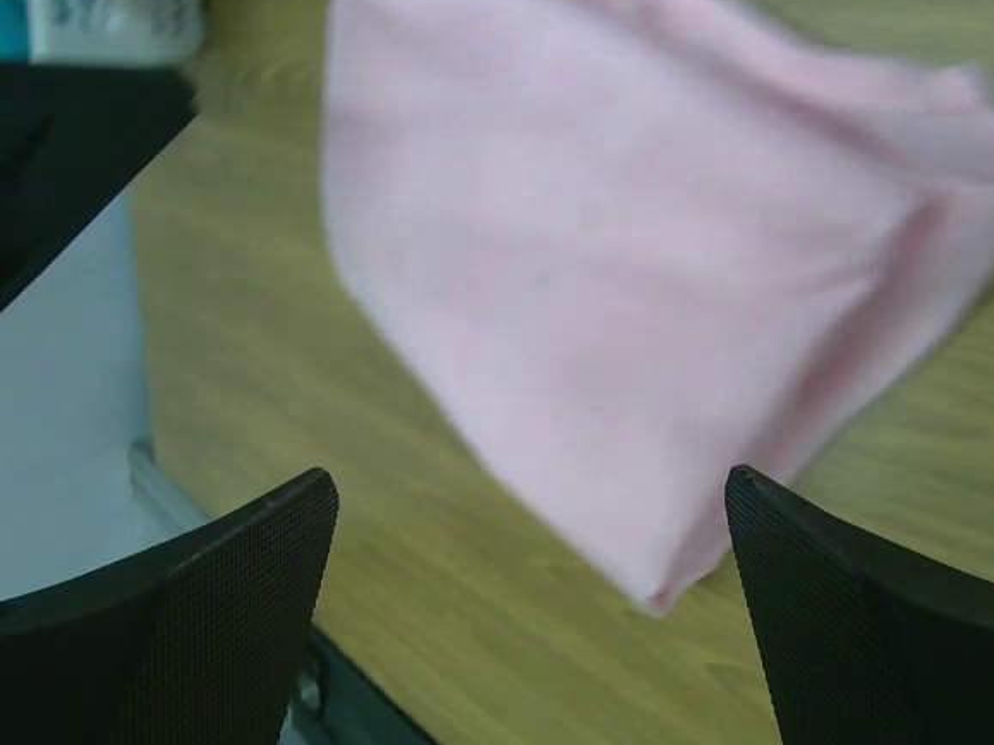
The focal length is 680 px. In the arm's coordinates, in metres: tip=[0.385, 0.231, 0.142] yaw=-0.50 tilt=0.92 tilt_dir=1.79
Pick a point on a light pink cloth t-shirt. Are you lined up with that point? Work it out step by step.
Light pink cloth t-shirt: pixel (649, 229)
Where the gripper would land if lowered straight down: (739, 393)
Offset right in the picture ~ -0.036 m
Offset up in the picture ~ 0.054 m
Picture right, in the arm's axes = (cos(yaw), sin(yaw)) = (cos(-0.50), sin(-0.50)) = (0.878, -0.479)
Picture up, in the arm's axes = (-sin(yaw), cos(yaw)) = (0.479, 0.878)
Move = offset right * picture right + offset up * picture up = -0.036 * (0.878, -0.479) + 0.054 * (0.479, 0.878) = (-0.006, 0.065) m
New position = tip + move = (0.385, 0.231) + (-0.006, 0.065) = (0.379, 0.296) m
Length of the move = sqrt((-0.006)**2 + 0.065**2) = 0.065 m
Lined up (within 0.02 m)? 0.065 >= 0.02, so no
